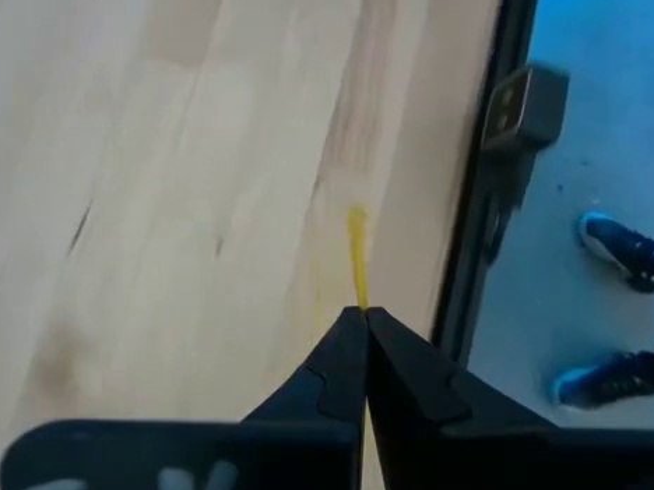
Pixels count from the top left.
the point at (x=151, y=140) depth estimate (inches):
11.5
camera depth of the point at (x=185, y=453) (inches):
1.4
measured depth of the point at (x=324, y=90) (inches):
12.3
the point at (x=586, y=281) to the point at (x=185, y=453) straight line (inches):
48.2
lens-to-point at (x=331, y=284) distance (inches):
11.6
